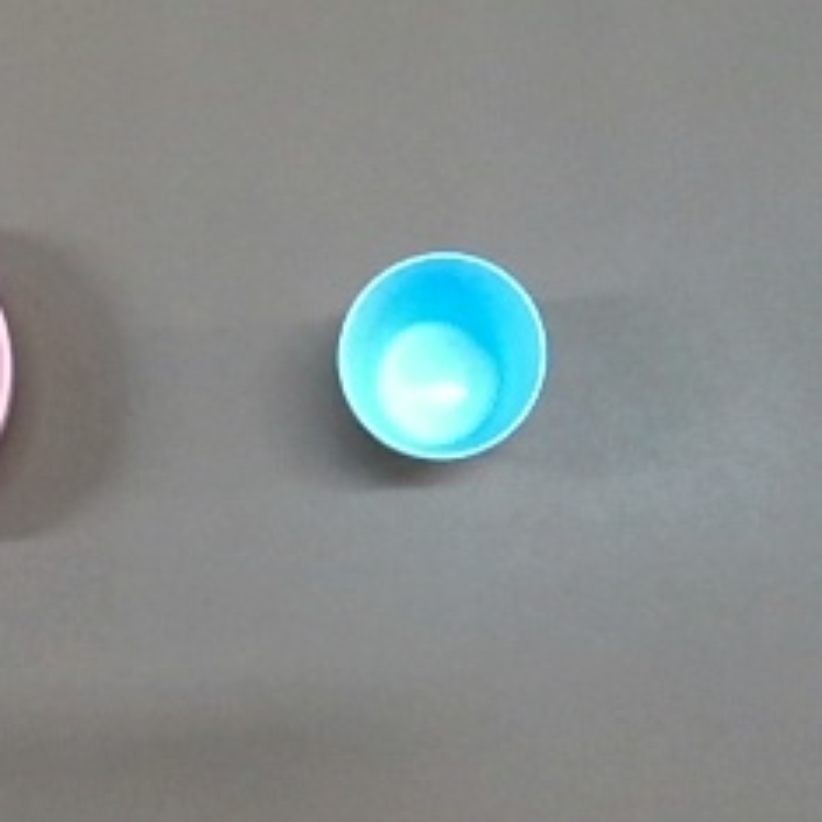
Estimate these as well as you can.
Can the hand, opened 16 cm, get around the blue bowl at (445, 348)? Reply YES or NO. YES.
